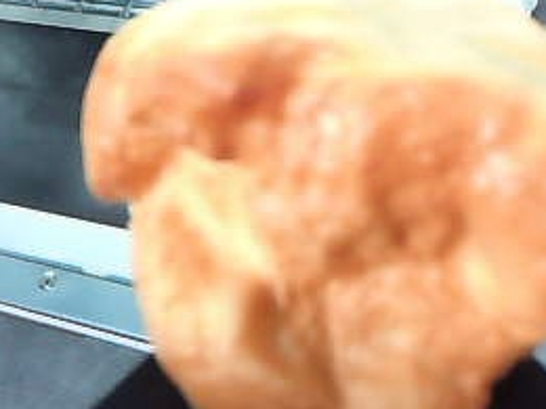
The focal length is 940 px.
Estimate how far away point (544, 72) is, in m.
0.08
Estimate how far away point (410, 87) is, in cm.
7.6
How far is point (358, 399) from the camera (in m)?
0.07
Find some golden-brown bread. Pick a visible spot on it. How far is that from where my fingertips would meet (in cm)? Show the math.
Where the fingertips would meet: pixel (341, 301), depth ≈ 12.3 cm
Golden-brown bread: pixel (362, 160), depth ≈ 7.4 cm
Ahead = object depth − fingertip depth = 7.4 − 12.3 = -4.9 cm
Right of the fingertips ≈ 0.1 cm
Down from the fingertips ≈ -2.3 cm
Straight-line distance = √(ahead² + right² + down²) = √((-4.9)² + 0.1² + (-2.3)²) = 5.4 cm
